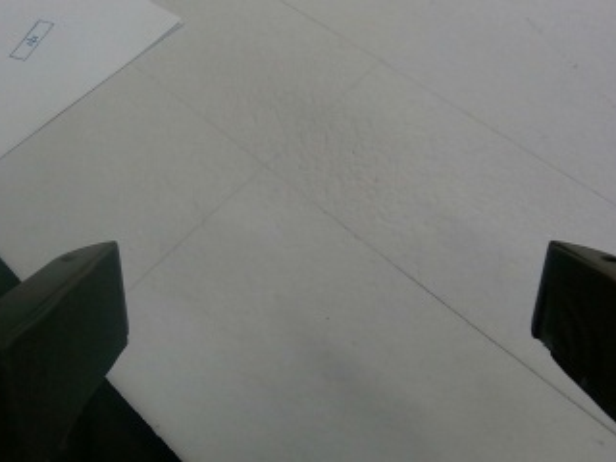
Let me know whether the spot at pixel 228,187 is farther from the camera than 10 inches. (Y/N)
N
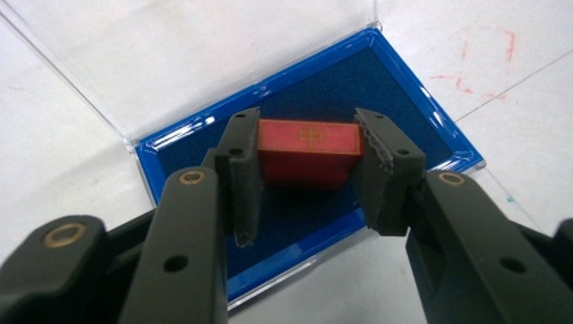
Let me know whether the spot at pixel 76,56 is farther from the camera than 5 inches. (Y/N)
Y
